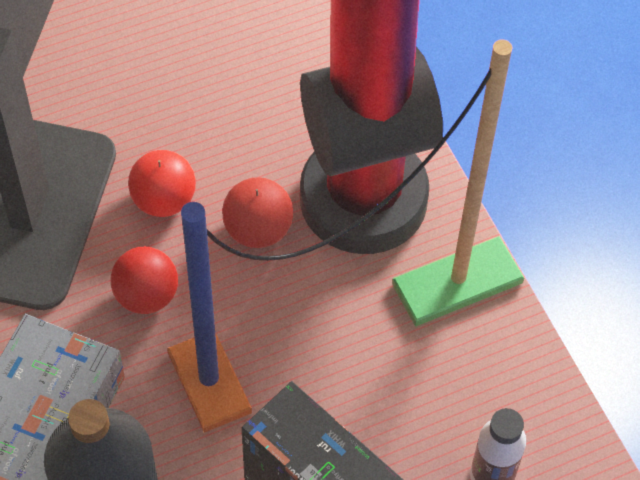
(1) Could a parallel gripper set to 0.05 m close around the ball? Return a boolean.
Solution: false
